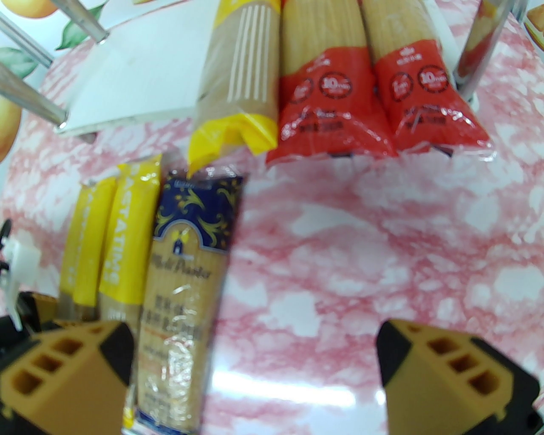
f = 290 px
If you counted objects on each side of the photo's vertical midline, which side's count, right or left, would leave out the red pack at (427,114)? left
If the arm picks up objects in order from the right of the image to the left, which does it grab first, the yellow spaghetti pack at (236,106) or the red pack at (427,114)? the red pack
